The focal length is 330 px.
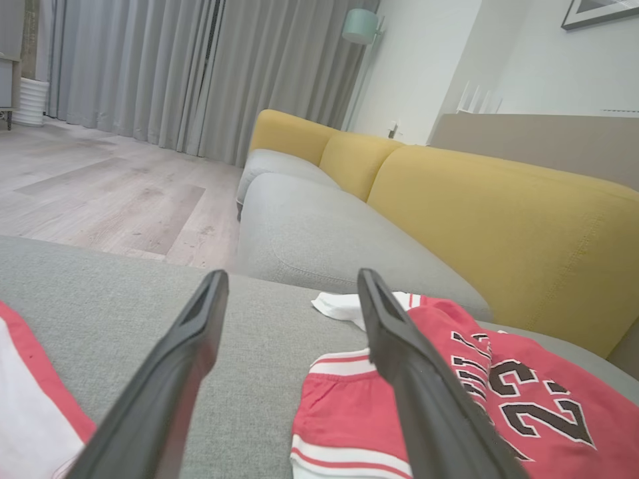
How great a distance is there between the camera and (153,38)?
2990 millimetres

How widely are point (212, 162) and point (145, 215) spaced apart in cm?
196.6

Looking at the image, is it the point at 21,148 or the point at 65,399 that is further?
the point at 21,148

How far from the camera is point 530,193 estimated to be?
0.846 meters

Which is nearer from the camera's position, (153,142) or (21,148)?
(21,148)

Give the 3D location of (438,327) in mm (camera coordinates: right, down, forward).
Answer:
(123, 92, 345)

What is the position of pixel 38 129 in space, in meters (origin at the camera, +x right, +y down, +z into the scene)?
(-2.234, -0.888, 2.380)

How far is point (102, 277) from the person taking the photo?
32.4 cm

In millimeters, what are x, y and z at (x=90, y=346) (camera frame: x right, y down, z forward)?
(-173, 81, 225)

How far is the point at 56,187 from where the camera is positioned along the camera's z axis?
143.5cm

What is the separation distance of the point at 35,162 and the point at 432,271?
208.9 centimetres

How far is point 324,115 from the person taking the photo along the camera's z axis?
355.7 cm

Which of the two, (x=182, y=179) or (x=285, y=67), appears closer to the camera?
(x=182, y=179)

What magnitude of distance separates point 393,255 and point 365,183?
1.062m

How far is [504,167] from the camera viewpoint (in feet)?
3.262

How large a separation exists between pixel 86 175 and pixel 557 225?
2097mm

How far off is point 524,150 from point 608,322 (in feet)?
2.442

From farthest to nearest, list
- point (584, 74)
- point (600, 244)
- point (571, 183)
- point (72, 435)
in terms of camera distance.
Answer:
point (584, 74) → point (571, 183) → point (600, 244) → point (72, 435)

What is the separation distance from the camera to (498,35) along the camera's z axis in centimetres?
179.9

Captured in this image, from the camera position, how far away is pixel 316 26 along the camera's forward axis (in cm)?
326.7

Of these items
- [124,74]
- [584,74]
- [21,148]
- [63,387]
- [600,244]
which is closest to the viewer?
[63,387]

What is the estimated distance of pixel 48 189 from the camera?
1376 mm

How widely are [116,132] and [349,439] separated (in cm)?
381.0
